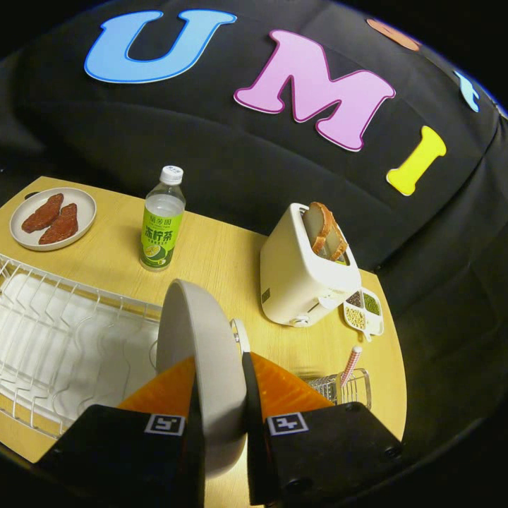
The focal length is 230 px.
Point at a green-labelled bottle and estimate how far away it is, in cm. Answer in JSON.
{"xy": [163, 222], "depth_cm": 32.0}
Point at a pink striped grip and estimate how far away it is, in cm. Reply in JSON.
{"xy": [353, 361], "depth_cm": 25.2}
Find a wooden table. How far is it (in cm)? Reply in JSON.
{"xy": [221, 254], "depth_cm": 49.7}
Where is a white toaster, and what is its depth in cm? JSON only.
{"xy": [303, 271], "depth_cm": 32.3}
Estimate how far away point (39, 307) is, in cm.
26.7
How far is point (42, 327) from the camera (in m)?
0.249
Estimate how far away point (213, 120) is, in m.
0.417
